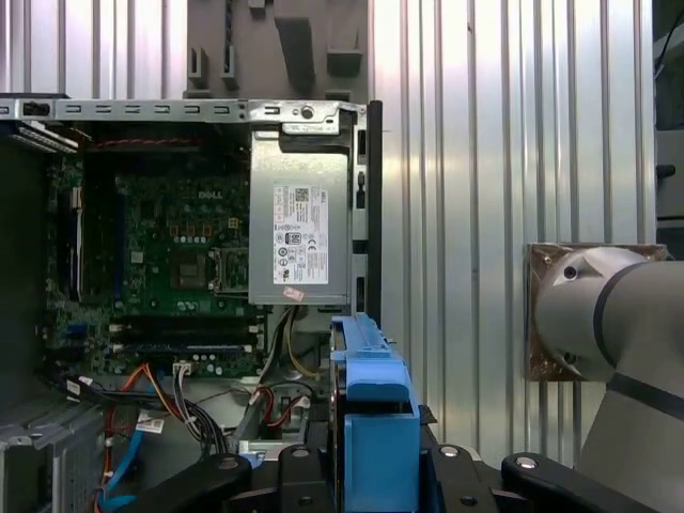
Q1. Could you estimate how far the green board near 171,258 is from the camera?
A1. approx. 468 mm

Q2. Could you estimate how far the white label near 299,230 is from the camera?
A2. approx. 331 mm

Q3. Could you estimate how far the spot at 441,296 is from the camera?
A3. approx. 494 mm

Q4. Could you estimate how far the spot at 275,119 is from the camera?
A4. approx. 319 mm

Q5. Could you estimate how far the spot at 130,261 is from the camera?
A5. approx. 468 mm

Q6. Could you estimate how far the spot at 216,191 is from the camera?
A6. approx. 470 mm

